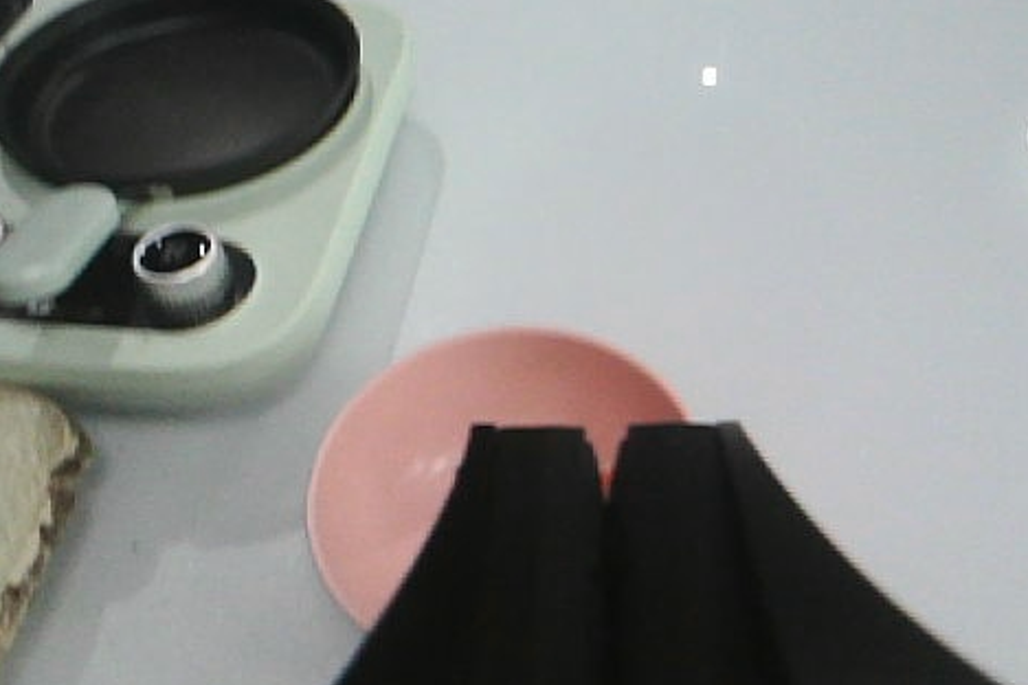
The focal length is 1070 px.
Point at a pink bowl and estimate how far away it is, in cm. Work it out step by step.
Pixel: (389, 453)
Edge pixels: (310, 539), (615, 352)
Span in the image = √((615 − 310)² + (539 − 352)²) = 358 px
Physical span ≈ 12.6 cm
Depth = focal length × physical span / span in the image = 1070 × 12.6 / 358 = 37.7 cm
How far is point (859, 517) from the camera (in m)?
0.421
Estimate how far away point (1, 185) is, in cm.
46.4
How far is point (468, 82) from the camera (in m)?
0.619
